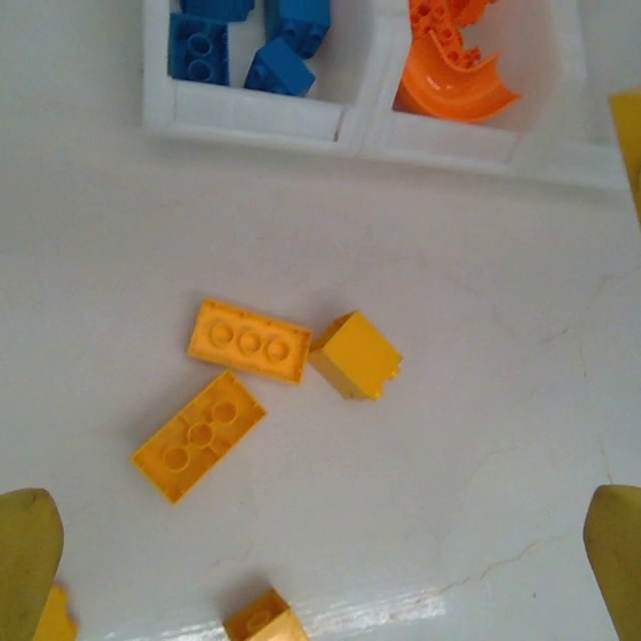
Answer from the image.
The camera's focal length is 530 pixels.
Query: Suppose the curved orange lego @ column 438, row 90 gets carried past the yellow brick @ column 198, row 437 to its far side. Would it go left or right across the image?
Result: left
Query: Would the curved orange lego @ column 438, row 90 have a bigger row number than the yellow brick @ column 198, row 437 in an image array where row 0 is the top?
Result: no
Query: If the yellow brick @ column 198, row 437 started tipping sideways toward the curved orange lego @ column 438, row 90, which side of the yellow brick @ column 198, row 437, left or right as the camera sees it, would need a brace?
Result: right
